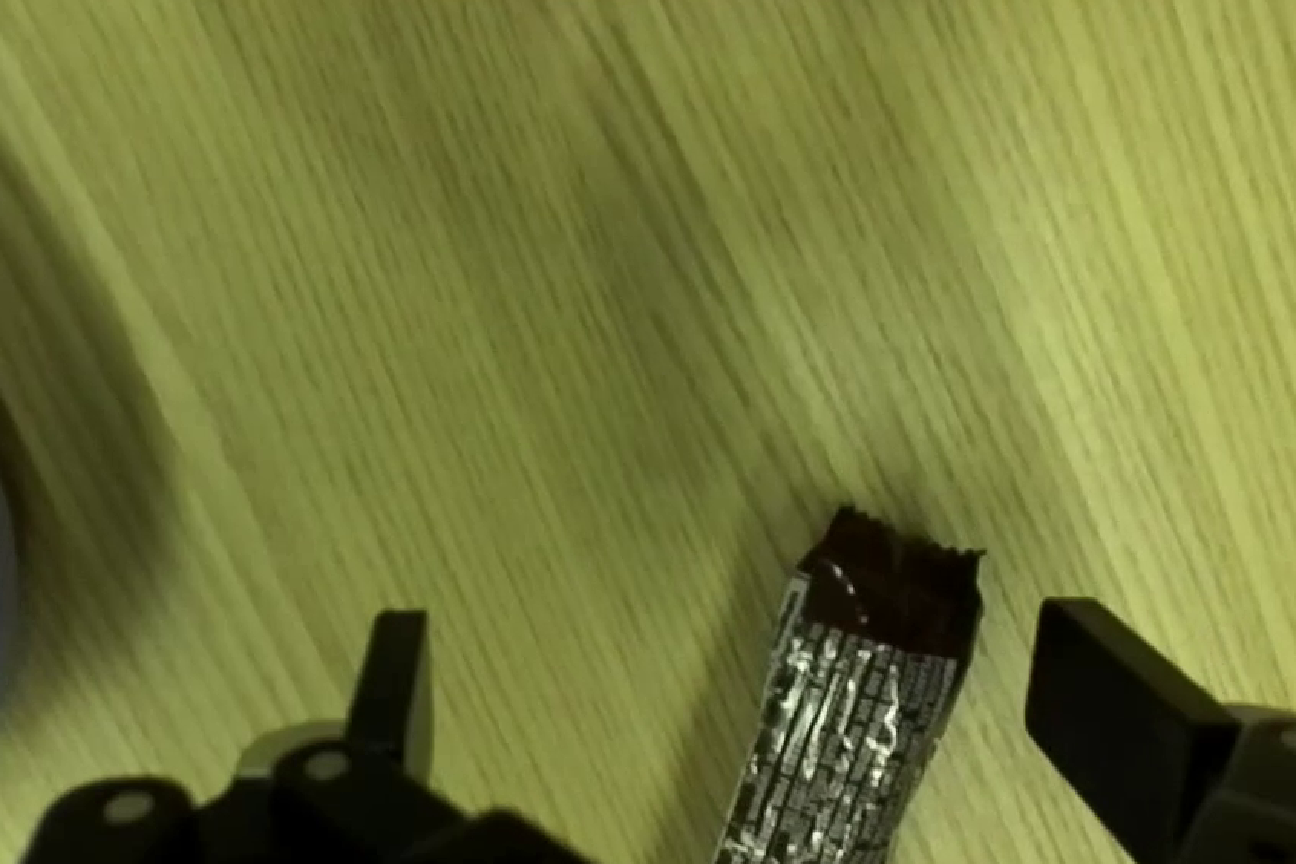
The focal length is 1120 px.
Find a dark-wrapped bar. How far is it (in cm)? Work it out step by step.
Location: (854, 734)
Endpoints: (763, 694), (936, 741)
Apparent size = √((936 − 763)² + (741 − 694)²) = 179 px
Physical size ≈ 2.9 cm
Depth = focal length × physical size / apparent size = 1120 × 2.9 / 179 = 18.1 cm
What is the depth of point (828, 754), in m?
0.185
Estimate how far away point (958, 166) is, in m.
0.187
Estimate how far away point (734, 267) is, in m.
0.193
